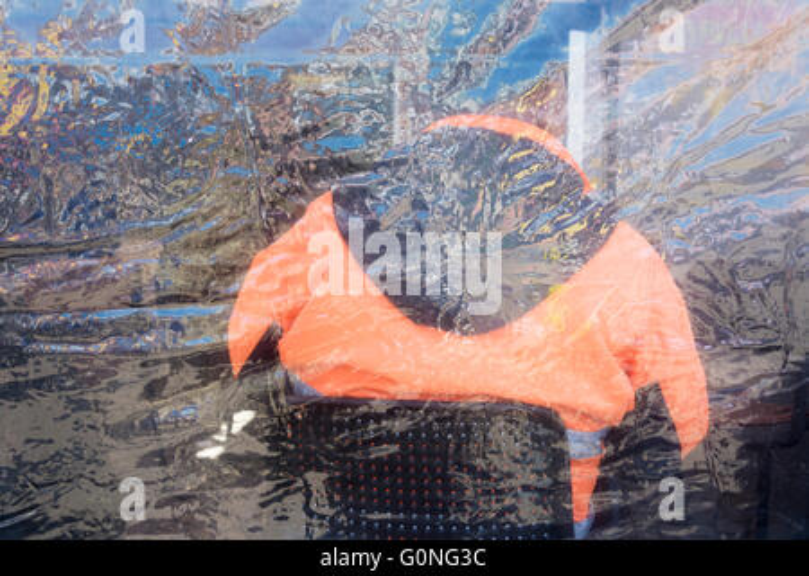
Depth estimate for the orange jacket, please. In millimetres, please. A rough figure will do. Leave out the unit.
1049
